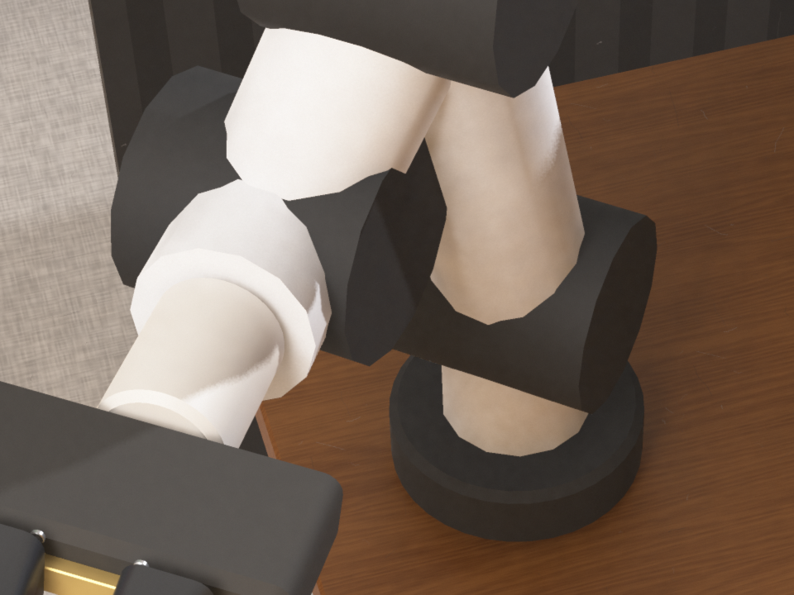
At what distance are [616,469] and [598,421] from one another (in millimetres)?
26

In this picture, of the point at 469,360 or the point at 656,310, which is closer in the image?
the point at 469,360

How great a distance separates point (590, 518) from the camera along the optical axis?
108.2cm

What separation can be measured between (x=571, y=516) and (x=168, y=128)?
11.99 inches

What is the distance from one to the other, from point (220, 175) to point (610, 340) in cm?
23.6

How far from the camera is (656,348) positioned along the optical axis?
1164 millimetres

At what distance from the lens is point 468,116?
0.857m

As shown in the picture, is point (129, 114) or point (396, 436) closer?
point (396, 436)

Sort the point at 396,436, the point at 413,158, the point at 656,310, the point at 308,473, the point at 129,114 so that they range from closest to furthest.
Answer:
the point at 308,473, the point at 413,158, the point at 396,436, the point at 656,310, the point at 129,114

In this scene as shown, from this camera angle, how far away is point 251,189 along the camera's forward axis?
85.3 centimetres

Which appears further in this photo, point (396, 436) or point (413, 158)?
point (396, 436)

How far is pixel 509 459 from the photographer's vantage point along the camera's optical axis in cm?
107.3

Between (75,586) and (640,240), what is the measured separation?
36.5 centimetres

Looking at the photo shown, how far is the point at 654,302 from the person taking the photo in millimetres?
1185

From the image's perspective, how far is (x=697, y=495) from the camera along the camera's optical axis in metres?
1.099

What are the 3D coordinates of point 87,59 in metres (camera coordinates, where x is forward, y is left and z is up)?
(2.381, 0.307, 0.237)

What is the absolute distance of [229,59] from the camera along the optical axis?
1.589 m

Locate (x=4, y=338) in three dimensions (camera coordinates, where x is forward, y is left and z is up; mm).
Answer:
(2121, 347, -36)

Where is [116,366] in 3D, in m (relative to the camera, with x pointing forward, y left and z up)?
(2.092, 0.245, -0.060)

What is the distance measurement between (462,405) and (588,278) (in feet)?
0.350

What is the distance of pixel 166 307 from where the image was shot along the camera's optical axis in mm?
822

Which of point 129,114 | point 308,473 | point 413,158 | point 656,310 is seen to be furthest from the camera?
point 129,114

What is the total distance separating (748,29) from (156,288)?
0.940 m
